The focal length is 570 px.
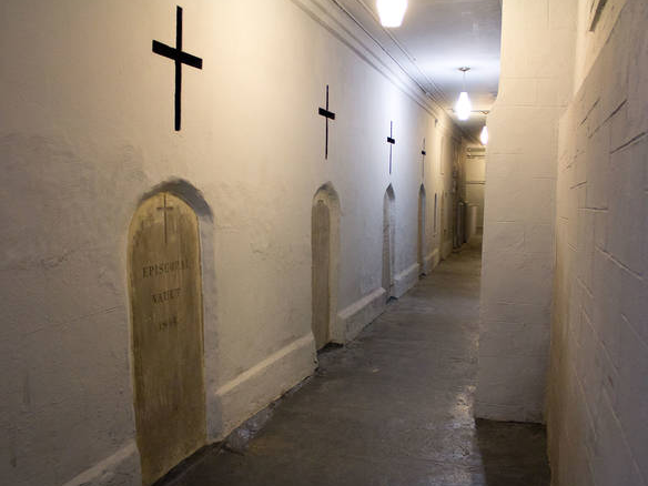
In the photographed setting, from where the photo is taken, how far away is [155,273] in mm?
3986

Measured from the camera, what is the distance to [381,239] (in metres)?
9.68

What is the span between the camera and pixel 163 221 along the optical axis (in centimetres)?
404

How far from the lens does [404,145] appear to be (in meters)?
11.2

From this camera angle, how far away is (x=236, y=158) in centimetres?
483

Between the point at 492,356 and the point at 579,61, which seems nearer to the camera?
the point at 579,61

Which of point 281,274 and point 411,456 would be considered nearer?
point 411,456

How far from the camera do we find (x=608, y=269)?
6.48ft

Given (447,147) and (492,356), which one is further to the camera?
(447,147)

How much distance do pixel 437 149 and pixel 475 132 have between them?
239 inches

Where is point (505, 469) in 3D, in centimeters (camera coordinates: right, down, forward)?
(137, 172, 436)

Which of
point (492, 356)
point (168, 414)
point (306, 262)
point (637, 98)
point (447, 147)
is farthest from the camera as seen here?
point (447, 147)

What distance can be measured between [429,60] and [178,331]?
7.24 m

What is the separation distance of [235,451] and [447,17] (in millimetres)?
5718

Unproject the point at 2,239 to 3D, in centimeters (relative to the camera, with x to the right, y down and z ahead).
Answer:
(-154, -2, 273)

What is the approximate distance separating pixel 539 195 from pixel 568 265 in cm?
180

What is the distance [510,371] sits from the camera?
17.5 feet

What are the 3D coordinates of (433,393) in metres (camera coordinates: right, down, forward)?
(1.14, 1.57, 6.00)

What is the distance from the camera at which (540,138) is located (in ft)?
16.8

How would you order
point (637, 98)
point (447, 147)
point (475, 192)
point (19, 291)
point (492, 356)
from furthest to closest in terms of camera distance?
point (475, 192) → point (447, 147) → point (492, 356) → point (19, 291) → point (637, 98)

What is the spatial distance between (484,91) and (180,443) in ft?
35.1

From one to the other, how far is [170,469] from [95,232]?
192 cm

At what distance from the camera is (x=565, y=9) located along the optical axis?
16.3 ft
